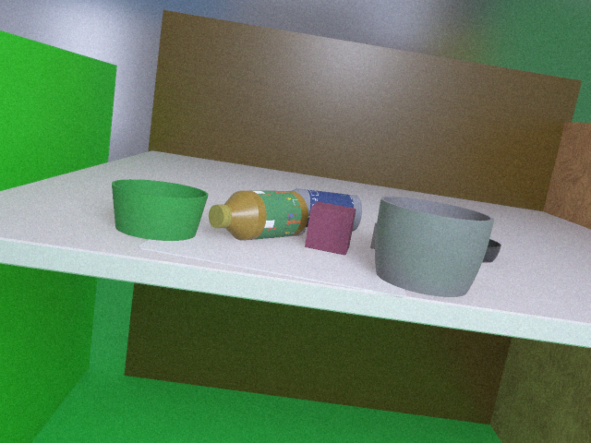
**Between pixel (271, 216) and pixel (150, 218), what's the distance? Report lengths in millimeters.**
157 mm.

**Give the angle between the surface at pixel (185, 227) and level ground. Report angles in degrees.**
79°.

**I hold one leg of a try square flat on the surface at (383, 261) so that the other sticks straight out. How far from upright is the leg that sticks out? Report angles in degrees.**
78°.

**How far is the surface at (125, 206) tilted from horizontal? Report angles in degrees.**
80°.

